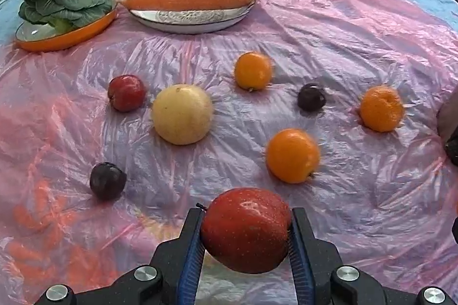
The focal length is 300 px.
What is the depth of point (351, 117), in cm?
27.4
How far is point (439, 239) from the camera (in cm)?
18.3
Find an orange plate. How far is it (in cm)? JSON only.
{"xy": [67, 39], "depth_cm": 32.8}
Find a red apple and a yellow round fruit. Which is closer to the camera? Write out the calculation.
Red apple: at (246, 238), depth ≈ 9.8 cm
Yellow round fruit: at (183, 114), depth ≈ 22.6 cm
Compare the depths: 9.8 < 22.6
Closer: red apple
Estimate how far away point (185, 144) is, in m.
0.236
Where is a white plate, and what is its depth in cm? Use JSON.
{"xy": [194, 22], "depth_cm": 36.8}
